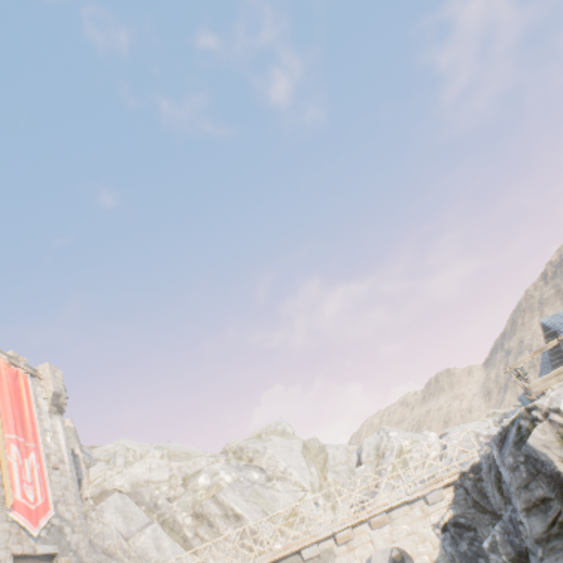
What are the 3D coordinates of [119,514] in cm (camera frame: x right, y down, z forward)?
(-1029, 1503, 2898)

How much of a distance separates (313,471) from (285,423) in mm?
7281

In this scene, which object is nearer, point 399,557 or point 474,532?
point 474,532

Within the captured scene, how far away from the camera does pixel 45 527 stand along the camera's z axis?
68.3ft

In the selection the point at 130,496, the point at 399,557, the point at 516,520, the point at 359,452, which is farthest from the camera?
the point at 359,452

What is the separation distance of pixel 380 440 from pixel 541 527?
31257mm

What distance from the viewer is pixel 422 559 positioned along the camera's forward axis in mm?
15338

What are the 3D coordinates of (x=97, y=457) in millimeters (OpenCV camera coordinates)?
(-14003, 13710, 35358)

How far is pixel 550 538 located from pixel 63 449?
24.2 m

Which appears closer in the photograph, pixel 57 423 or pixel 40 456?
pixel 40 456

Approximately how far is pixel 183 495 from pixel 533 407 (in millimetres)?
30130

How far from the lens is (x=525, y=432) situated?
10.2m

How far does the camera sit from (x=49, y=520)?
2138 cm

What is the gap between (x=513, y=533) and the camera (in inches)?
462

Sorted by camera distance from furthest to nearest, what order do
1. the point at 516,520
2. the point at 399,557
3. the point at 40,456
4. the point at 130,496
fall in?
the point at 130,496, the point at 399,557, the point at 40,456, the point at 516,520

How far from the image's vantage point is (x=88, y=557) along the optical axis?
74.5ft

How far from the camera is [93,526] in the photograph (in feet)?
89.4

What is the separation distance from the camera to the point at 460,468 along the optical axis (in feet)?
53.9

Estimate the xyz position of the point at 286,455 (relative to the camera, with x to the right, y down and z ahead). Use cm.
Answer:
(50, 1506, 3905)

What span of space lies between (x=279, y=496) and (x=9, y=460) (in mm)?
19929

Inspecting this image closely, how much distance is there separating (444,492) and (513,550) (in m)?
4.66

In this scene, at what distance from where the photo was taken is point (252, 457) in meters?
39.3

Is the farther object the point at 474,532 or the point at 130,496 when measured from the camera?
the point at 130,496
